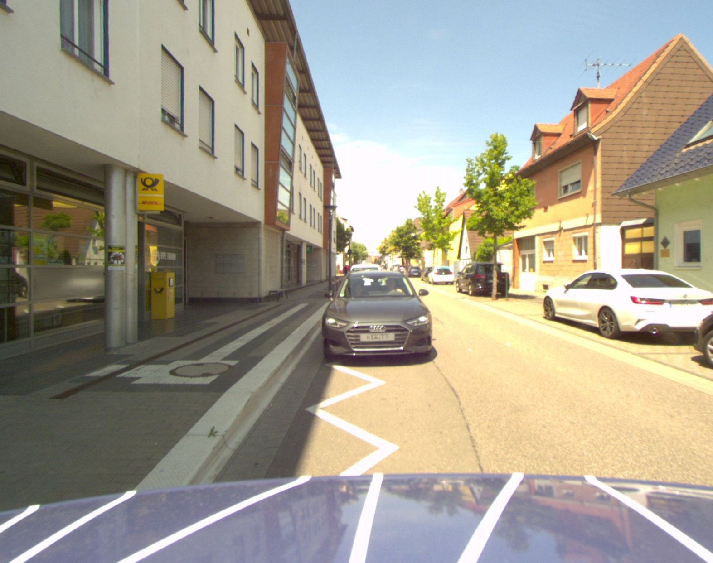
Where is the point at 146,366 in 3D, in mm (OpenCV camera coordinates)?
(-3131, 1263, 6429)

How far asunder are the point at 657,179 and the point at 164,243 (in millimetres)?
16673

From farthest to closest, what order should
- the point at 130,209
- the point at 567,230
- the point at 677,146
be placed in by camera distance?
the point at 567,230, the point at 677,146, the point at 130,209

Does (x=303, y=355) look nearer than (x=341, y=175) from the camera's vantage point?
Yes

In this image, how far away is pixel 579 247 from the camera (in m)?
18.5

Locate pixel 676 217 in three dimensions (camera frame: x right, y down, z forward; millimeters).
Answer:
(9984, -1993, 12230)

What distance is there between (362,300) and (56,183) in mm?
6163

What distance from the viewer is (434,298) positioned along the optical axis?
1930 centimetres

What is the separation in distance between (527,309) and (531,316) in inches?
78.2

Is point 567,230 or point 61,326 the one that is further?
point 567,230

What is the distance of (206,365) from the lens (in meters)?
6.51

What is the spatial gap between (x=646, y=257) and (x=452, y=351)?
12092 millimetres

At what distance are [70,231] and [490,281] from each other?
16317 mm

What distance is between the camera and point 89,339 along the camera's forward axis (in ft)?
27.1

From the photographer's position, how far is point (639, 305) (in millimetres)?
7461

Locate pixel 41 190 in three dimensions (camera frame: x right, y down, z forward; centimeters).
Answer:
(-516, -151, 707)

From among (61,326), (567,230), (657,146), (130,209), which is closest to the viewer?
(130,209)

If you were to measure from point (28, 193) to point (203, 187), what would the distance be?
382cm

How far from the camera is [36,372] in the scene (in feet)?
20.1

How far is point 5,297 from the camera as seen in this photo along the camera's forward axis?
7012mm

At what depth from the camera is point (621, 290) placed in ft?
26.5

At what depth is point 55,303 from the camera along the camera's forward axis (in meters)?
7.25

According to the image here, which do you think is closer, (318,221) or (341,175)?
(318,221)
